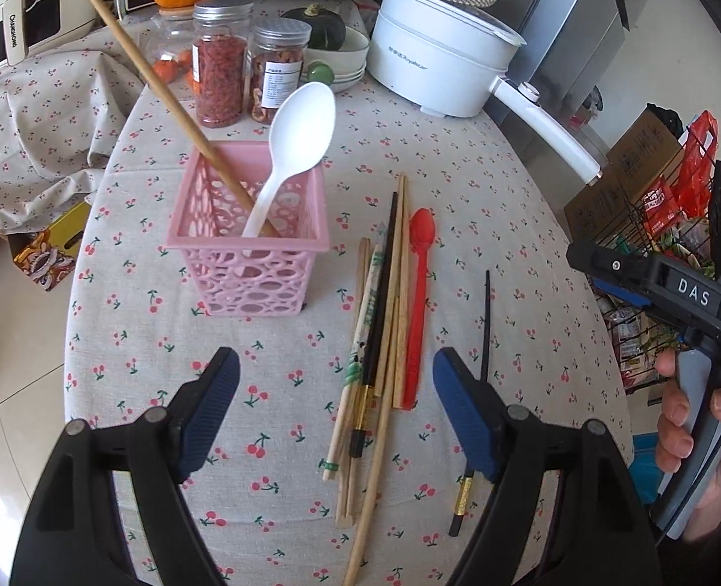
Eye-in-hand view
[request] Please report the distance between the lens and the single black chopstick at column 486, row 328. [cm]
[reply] 26.5
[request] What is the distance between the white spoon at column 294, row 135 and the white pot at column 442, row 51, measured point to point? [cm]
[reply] 31.1
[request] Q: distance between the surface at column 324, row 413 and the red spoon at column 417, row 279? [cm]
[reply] 13.6
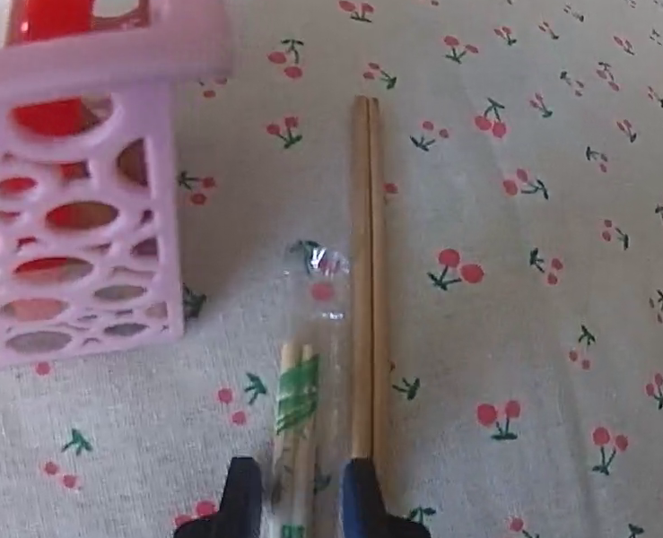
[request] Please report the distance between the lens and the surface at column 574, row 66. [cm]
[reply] 21.9
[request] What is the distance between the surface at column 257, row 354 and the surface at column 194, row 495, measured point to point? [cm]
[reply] 3.9
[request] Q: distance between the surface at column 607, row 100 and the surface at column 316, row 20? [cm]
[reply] 13.1
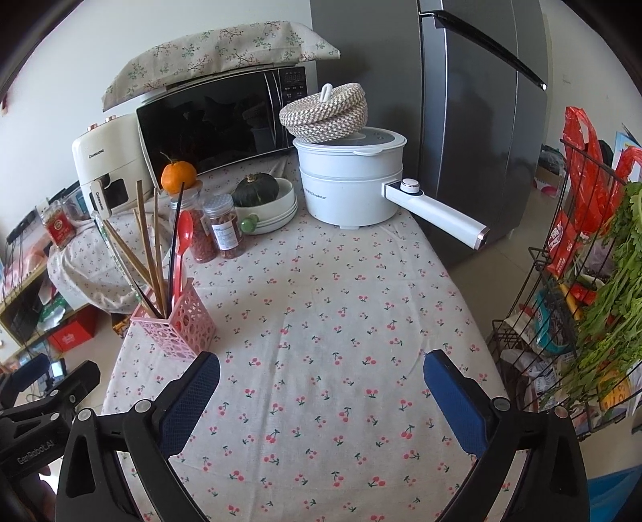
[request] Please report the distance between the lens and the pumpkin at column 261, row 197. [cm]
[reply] 48.4
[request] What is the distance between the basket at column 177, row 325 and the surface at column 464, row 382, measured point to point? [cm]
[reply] 30.4
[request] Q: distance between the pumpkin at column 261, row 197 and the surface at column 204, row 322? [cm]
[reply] 28.6
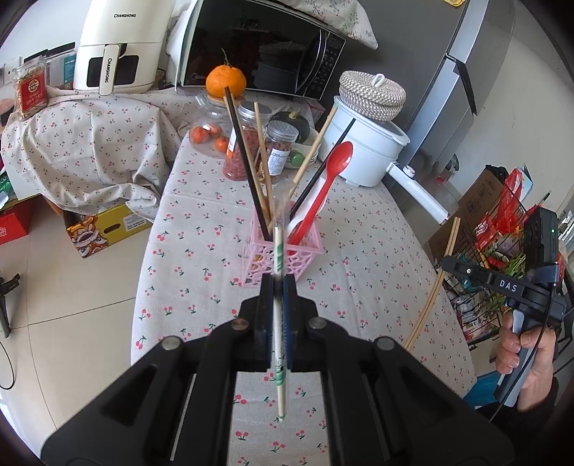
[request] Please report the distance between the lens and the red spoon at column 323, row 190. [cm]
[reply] 24.6
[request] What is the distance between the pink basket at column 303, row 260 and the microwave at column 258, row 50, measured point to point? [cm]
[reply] 51.1
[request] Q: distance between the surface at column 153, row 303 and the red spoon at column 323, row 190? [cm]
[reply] 24.3
